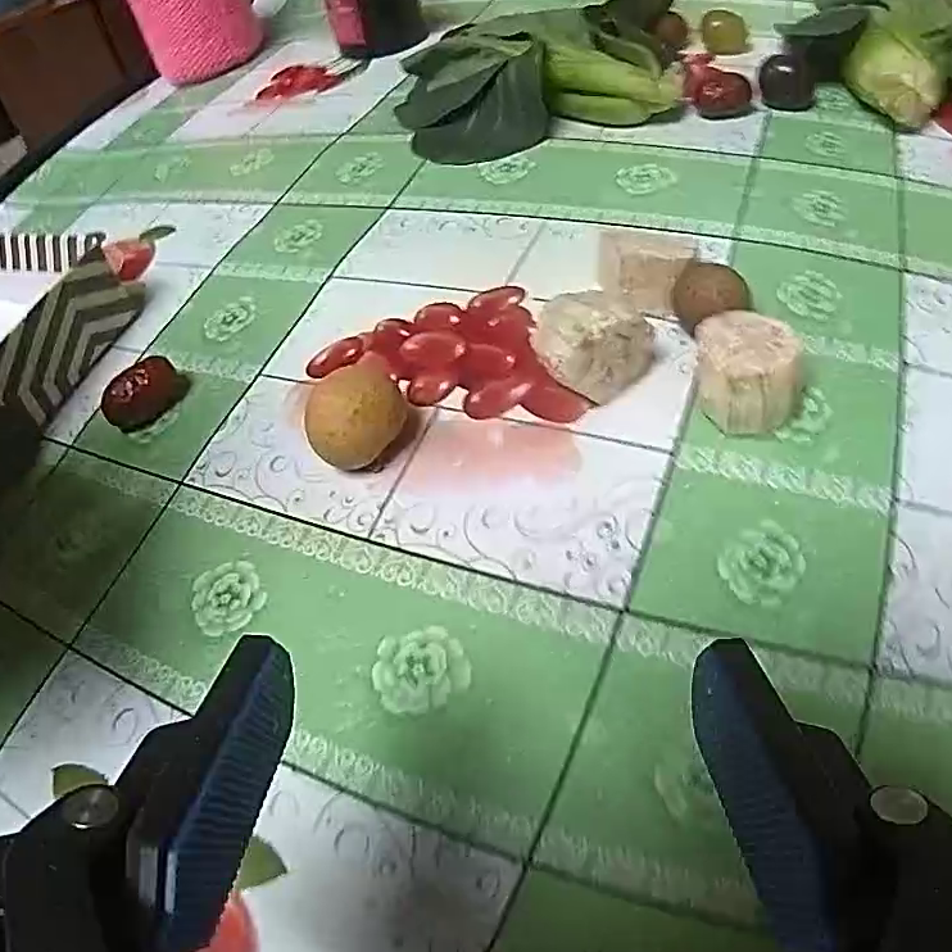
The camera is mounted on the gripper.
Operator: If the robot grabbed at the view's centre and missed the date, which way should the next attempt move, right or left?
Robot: left
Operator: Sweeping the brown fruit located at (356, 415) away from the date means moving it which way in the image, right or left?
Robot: right
